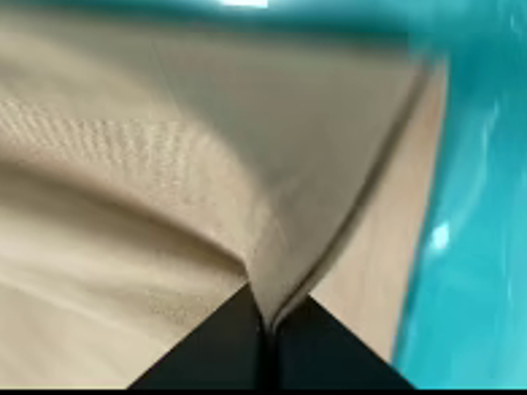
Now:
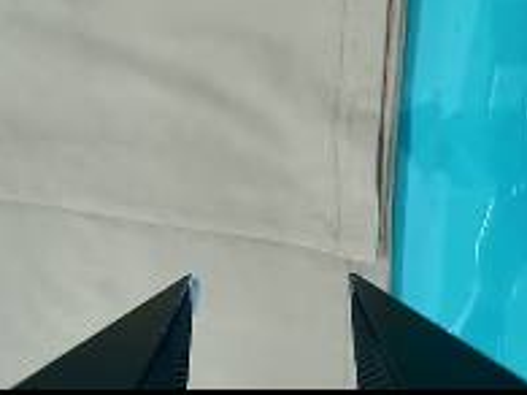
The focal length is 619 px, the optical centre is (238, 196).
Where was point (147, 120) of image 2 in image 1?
hidden
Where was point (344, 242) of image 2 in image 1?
hidden
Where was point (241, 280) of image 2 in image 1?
hidden
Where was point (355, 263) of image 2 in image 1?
hidden
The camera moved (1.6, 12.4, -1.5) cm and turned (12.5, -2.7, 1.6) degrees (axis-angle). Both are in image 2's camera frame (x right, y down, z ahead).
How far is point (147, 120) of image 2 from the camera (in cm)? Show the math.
Same point in image 1: hidden, so can't triangulate
Depth by eye ≈ 32.3 cm
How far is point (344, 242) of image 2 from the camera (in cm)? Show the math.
Same point in image 1: hidden, so can't triangulate
Depth by eye ≈ 30.3 cm
